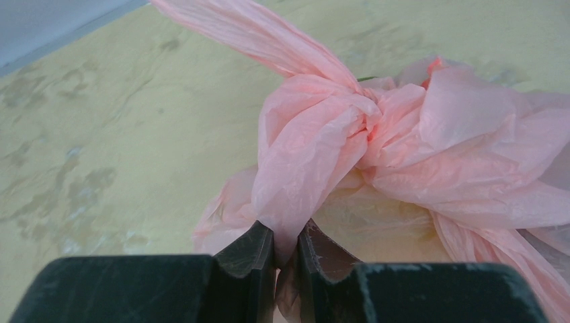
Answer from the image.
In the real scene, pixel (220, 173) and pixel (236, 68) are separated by 0.110 meters, point to point.
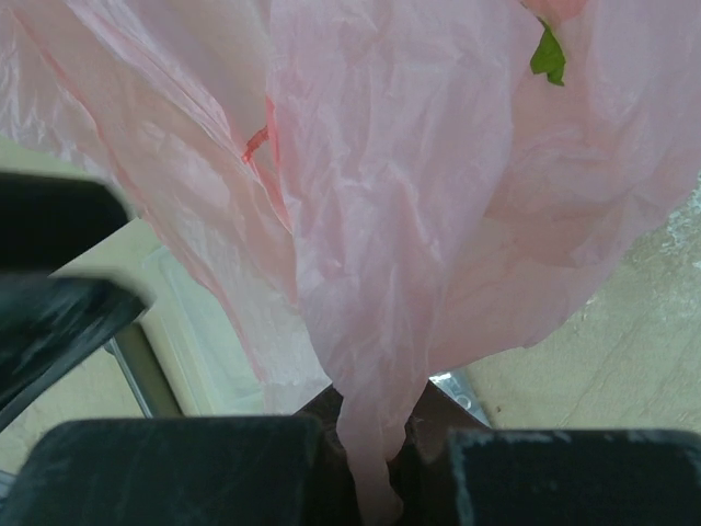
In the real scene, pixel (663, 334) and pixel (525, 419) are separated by 0.089 meters, point to point.
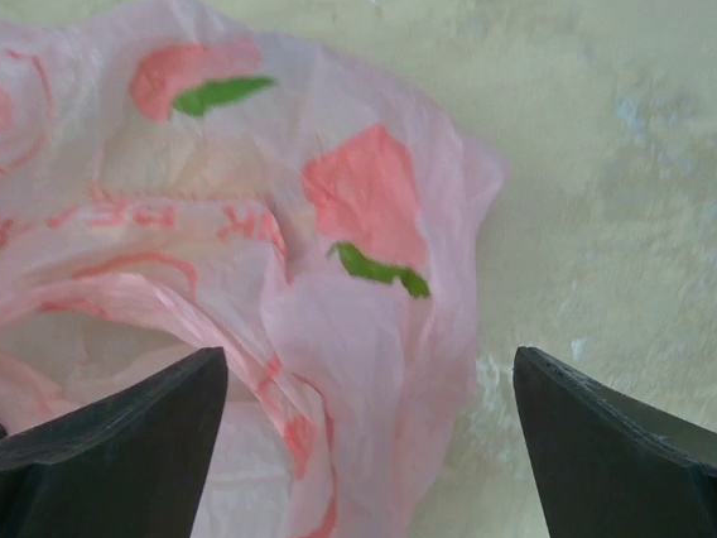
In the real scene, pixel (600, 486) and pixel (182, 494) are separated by 0.082 meters, point to point.
